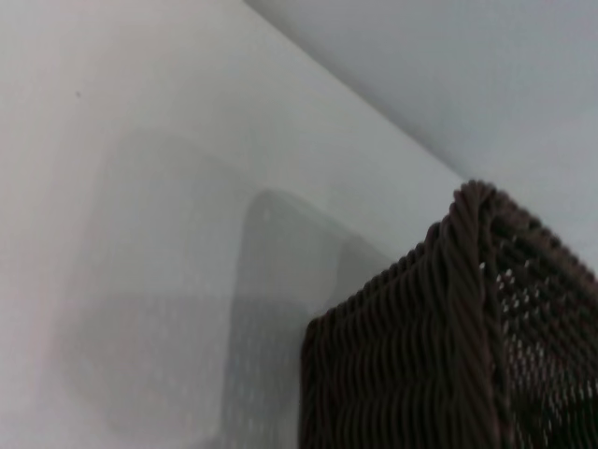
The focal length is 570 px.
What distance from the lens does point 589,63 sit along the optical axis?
0.400 metres

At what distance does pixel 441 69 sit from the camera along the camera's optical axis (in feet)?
1.343

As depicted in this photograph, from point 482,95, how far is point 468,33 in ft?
0.188

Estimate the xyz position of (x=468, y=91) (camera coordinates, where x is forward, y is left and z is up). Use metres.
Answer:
(0.423, -0.130, 0.100)

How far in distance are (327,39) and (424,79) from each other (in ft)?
0.259

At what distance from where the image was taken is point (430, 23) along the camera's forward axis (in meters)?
0.381

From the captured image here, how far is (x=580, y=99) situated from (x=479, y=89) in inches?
2.94

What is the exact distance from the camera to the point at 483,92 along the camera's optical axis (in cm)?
42.3

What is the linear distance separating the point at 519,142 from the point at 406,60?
0.127 m

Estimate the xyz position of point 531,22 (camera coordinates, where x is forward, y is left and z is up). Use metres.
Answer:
(0.378, -0.157, 0.134)

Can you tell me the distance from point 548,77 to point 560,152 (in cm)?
8.2

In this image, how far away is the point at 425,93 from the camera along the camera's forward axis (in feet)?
1.402

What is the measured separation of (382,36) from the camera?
0.391m

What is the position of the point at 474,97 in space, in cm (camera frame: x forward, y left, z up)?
(42.8, -13.5, 9.7)

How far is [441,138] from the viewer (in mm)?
462

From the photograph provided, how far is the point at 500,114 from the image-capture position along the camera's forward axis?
1.442 feet

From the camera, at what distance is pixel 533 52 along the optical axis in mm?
395
